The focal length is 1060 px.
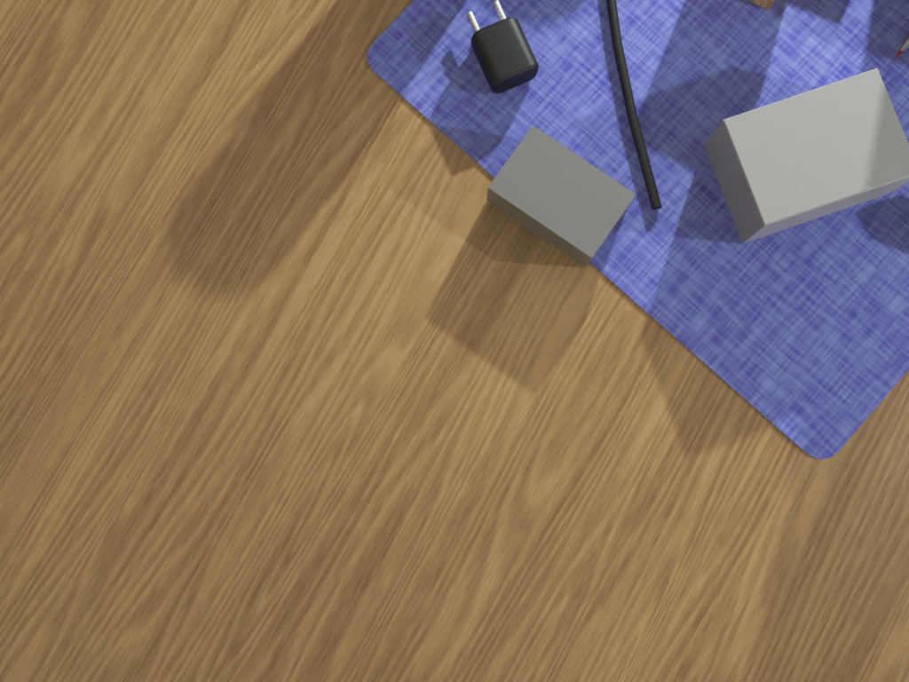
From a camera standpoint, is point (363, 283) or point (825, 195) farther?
point (363, 283)

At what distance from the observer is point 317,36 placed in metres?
0.709

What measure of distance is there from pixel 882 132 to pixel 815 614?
0.302m

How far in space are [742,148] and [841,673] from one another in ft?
1.084

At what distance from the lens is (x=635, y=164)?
2.286 ft

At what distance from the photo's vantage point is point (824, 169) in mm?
645

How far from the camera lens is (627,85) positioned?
0.697 meters

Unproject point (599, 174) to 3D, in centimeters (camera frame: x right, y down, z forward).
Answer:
(9.1, -10.5, 66.4)

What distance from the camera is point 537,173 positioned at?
2.180 feet

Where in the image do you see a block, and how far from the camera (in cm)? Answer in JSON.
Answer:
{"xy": [559, 195], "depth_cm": 66.3}

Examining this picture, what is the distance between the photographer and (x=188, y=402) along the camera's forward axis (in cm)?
67.8

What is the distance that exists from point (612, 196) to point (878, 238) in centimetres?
18.2

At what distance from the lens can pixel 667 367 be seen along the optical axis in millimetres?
681

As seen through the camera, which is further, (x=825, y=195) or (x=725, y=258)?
(x=725, y=258)

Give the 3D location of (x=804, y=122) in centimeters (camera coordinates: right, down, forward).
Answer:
(21.5, -13.4, 64.9)

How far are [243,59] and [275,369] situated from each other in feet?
0.691

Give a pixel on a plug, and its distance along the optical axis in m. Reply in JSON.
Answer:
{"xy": [502, 52], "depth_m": 0.680}

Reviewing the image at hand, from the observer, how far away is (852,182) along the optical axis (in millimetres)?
644

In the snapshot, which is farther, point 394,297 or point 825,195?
point 394,297
